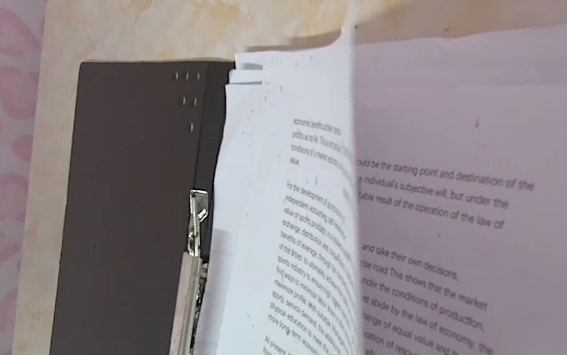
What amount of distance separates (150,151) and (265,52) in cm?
13.9

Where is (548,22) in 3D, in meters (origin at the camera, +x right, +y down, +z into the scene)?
(0.085, -0.047, 0.146)

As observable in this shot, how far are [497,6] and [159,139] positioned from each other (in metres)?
0.25

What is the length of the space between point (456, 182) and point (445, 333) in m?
0.05

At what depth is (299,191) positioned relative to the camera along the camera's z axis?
0.738ft

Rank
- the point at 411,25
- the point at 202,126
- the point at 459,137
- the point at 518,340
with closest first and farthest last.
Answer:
the point at 518,340 → the point at 459,137 → the point at 411,25 → the point at 202,126

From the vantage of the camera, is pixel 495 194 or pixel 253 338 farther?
pixel 253 338

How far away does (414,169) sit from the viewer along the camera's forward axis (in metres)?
0.18

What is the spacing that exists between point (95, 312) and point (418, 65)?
34.2 cm

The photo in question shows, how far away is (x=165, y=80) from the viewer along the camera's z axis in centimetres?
35.3

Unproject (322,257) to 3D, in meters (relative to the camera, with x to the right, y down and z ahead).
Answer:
(0.018, 0.033, 0.209)

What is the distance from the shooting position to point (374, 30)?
205 millimetres

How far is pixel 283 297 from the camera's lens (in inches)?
8.89

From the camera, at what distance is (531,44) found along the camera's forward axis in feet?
0.48

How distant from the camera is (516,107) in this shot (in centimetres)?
14.7

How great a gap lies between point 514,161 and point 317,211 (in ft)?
0.30

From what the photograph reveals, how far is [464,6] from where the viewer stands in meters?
0.17

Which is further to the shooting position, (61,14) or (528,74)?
(61,14)

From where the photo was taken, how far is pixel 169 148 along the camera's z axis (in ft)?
1.11

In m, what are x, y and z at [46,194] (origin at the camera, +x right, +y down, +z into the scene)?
(-0.244, 0.020, 0.554)

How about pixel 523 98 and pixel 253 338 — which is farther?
pixel 253 338

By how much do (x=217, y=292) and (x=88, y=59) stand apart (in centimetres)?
30.1

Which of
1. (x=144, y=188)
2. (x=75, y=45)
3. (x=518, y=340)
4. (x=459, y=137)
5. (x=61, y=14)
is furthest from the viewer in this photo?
(x=61, y=14)
